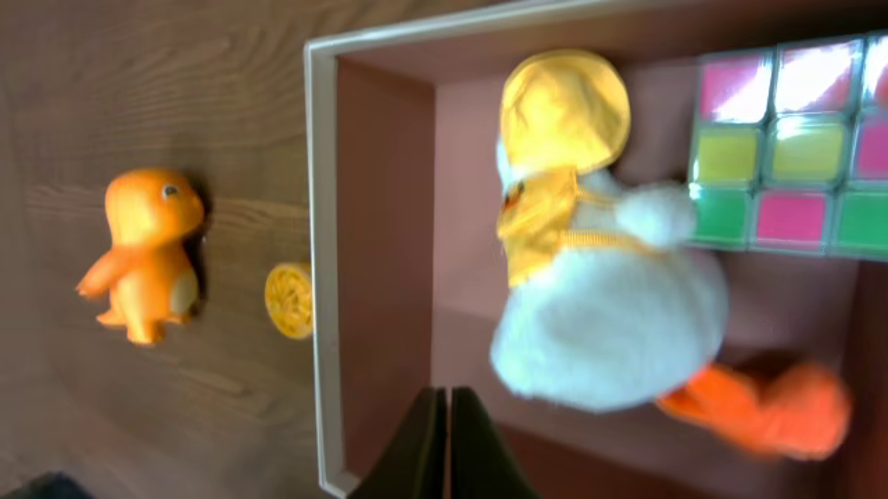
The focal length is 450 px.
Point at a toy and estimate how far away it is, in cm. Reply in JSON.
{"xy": [143, 270], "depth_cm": 34.7}
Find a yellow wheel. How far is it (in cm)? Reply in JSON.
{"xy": [287, 283], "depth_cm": 30.1}
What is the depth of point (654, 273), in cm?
14.0
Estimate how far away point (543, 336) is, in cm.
14.6
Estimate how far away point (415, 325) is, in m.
0.254
